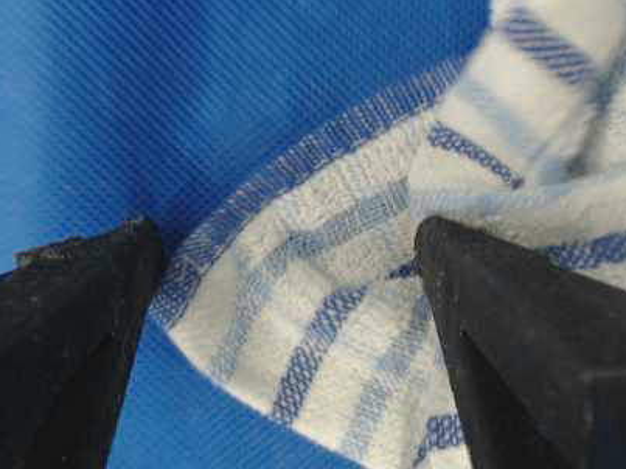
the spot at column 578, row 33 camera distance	16.4 cm
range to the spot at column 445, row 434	17.6 cm
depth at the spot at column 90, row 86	17.1 cm
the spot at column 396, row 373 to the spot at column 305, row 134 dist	4.3 cm
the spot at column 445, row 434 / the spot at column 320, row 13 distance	7.5 cm
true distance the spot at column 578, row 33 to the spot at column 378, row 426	7.3 cm
